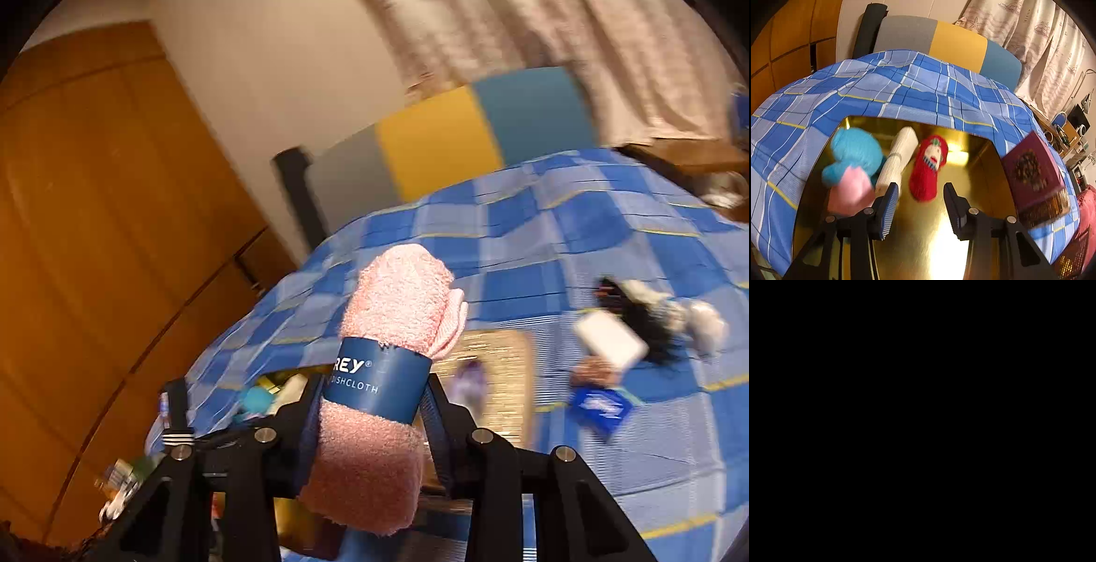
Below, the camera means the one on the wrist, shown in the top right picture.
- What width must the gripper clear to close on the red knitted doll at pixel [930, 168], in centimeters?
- About 3.6 cm across.
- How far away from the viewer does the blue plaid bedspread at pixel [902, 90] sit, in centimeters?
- About 37.7 cm.
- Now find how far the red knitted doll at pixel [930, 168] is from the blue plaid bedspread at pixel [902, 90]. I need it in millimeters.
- Roughly 299 mm.
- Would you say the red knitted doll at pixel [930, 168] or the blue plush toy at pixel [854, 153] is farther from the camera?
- The red knitted doll is further away.
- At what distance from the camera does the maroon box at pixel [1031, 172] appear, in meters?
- 0.141 m.
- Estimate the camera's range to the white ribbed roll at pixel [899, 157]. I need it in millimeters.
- It's 167 mm away.
